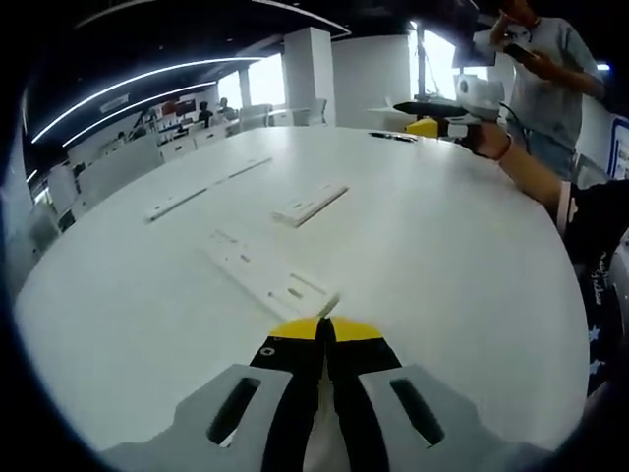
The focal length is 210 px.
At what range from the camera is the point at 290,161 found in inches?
16.28

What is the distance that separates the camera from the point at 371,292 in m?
0.144

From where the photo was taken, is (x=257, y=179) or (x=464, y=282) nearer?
(x=464, y=282)

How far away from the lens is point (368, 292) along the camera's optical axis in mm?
144

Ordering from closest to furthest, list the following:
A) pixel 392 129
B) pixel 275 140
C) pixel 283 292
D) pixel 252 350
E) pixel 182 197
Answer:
pixel 252 350
pixel 283 292
pixel 182 197
pixel 275 140
pixel 392 129

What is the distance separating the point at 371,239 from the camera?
0.632ft

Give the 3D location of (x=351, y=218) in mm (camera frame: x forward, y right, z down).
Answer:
(224, 30, -14)

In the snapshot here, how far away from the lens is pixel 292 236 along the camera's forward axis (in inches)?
8.13

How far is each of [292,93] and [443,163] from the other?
166.92 inches

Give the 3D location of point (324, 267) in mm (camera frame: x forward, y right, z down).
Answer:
(169, 1, 30)

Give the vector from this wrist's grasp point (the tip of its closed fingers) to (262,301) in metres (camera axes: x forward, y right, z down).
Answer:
(0.020, -0.043, 0.002)

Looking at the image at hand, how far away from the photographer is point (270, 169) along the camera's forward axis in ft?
1.262

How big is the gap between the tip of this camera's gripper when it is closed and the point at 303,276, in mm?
42

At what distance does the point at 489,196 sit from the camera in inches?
9.89

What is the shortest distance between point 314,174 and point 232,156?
0.321 meters

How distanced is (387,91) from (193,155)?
416.1 centimetres

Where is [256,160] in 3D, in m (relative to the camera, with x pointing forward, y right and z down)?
(0.450, -0.159, -0.167)

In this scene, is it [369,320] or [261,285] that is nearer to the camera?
[369,320]

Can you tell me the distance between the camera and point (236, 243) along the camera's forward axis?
0.204m

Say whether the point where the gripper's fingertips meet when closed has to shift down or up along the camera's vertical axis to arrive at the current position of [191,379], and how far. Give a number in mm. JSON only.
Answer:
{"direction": "down", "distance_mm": 50}

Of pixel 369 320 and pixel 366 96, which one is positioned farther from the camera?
pixel 366 96

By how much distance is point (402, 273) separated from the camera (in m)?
0.155

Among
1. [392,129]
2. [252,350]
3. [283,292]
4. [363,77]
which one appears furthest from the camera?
[363,77]

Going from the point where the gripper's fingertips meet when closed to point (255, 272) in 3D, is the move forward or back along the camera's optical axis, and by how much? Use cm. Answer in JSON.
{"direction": "forward", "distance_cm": 4.4}

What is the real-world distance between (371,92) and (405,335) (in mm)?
4627

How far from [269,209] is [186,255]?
119mm

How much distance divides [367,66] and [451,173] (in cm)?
445.7
